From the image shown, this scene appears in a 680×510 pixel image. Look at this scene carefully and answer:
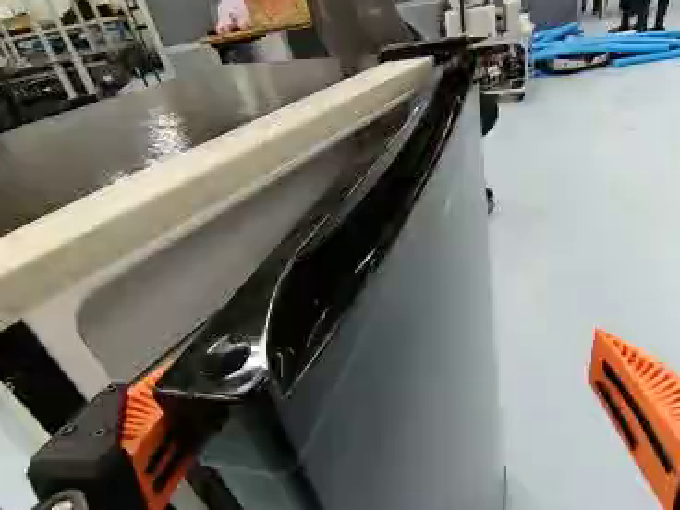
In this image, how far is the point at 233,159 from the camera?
0.28m

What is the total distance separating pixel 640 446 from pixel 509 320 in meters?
1.14

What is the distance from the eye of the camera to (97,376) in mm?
248

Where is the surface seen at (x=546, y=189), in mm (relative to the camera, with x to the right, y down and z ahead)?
(886, -284, 1778)

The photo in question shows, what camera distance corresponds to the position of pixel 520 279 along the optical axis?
1330 millimetres

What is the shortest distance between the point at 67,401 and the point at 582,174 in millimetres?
2035

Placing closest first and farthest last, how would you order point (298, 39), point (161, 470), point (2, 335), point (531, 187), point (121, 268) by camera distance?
point (161, 470) < point (2, 335) < point (121, 268) < point (531, 187) < point (298, 39)

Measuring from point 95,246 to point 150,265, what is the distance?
0.03 m

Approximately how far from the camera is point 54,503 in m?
0.11

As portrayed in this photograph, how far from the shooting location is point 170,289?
0.881 feet

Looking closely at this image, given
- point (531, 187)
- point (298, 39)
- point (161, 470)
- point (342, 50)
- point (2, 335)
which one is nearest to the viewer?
point (161, 470)

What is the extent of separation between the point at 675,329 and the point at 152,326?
4.053 feet

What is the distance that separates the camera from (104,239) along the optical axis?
234 mm

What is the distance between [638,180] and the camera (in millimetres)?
1670

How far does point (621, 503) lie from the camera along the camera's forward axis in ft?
2.44

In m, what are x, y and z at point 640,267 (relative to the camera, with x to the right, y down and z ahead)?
(0.936, 0.039, 1.242)

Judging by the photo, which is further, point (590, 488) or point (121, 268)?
point (590, 488)

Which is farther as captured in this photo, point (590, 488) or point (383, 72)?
point (590, 488)

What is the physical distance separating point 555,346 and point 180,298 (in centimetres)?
104.9

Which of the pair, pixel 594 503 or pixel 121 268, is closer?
pixel 121 268

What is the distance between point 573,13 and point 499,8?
1224 mm

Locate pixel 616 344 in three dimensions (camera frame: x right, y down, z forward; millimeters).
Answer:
(101, 33, 148)

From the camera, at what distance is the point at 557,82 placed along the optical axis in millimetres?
3050
